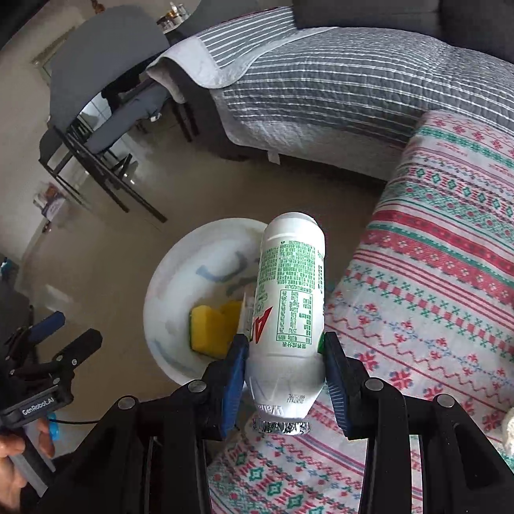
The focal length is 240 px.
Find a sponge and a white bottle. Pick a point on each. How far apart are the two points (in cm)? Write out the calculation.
Sponge: pixel (212, 329), depth ≈ 30.0 cm
White bottle: pixel (284, 375), depth ≈ 9.5 cm
Gap in the image plane ≈ 9.7 cm
Depth gap = 30.0 - 9.5 = 20.5 cm
Straight-line distance = √(gap in the image plane² + depth gap²) = √(9.7² + 20.5²) = 22.7 cm
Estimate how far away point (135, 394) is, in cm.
54.4
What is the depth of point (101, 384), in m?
0.592
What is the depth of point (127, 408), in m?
0.058
